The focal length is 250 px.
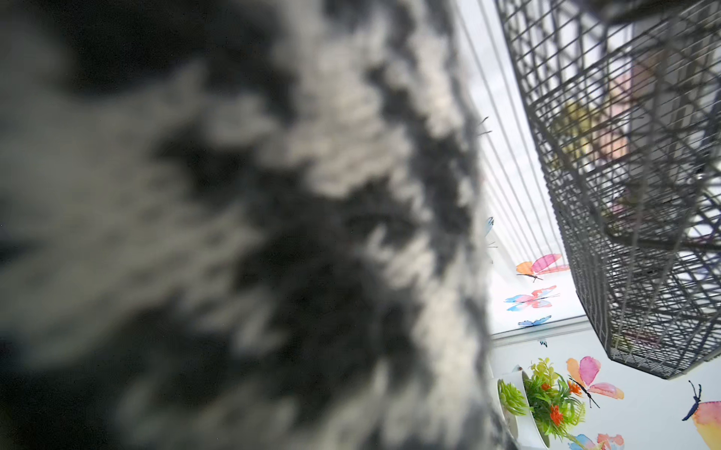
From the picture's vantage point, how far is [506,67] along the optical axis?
195 mm

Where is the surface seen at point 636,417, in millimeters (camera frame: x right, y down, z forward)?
(641, 414, 590)

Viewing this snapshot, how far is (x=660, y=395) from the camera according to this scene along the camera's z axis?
0.579 m

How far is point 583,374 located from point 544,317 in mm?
153

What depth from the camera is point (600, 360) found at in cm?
65.9

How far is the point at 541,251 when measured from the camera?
1.388ft

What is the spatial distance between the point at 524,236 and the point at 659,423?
1.992 ft

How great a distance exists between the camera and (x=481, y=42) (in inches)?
7.07

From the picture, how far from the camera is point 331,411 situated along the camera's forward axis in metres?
0.036

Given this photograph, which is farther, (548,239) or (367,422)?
(548,239)

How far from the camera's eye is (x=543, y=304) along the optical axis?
2.114 feet

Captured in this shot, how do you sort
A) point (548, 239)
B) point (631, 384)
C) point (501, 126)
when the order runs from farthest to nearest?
point (631, 384) → point (548, 239) → point (501, 126)

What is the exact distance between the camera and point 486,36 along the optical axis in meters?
0.177

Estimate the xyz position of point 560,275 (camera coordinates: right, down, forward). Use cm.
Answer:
(39.9, 8.9, 51.2)

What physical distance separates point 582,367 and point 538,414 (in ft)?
1.024

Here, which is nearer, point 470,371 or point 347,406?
point 347,406

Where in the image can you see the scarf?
[233,234]
